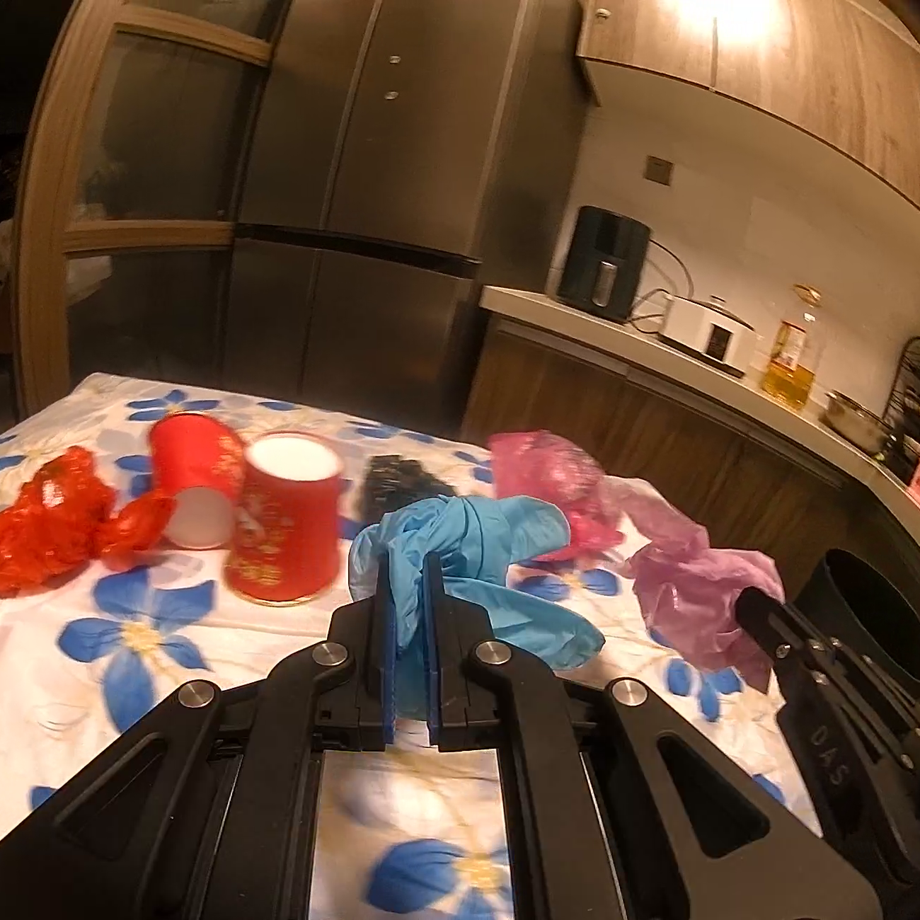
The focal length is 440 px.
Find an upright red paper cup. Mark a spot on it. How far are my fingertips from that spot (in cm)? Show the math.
Where the fingertips would meet: at (408, 577), depth ~ 13.1 cm
Upright red paper cup: at (286, 517), depth ~ 21.0 cm
Ahead = object depth - fingertip depth = 21.0 - 13.1 = 7.9 cm
Right of the fingertips ~ -6.1 cm
Down from the fingertips ~ -0.8 cm
Straight-line distance = sqrt(ahead**2 + right**2 + down**2) = sqrt(7.9**2 + (-6.1)**2 + (-0.8)**2) = 10.0 cm
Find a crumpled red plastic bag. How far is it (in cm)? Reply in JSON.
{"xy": [38, 524], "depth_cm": 16.7}
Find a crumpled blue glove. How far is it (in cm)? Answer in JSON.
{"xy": [470, 560], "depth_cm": 12.7}
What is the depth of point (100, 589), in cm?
19.1
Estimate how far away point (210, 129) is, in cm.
87.4
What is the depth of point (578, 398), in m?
0.86
